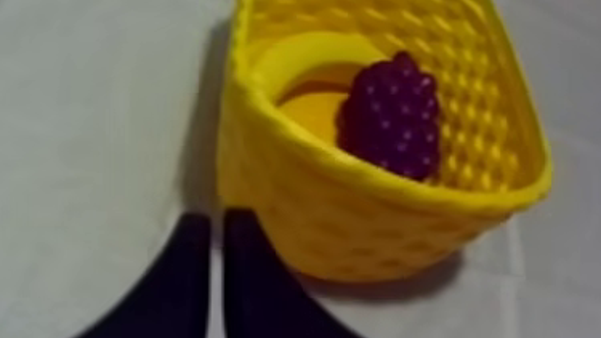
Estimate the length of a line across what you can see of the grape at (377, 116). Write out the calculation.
Actual span ≈ 6.5 cm
Edge pixels: (338, 116), (439, 116)
Apparent span = 439 - 338 = 101 px
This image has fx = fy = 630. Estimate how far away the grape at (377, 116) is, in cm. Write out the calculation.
Depth = focal length * actual span / apparent span = 630 * 6.5 / 101 = 40.5 cm
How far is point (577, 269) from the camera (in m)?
0.388
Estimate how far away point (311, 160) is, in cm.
24.8
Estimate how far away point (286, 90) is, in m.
0.403
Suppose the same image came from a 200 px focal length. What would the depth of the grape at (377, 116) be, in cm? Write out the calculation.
Depth = focal length * actual span / apparent span = 200 * 6.5 / 101 = 12.9 cm
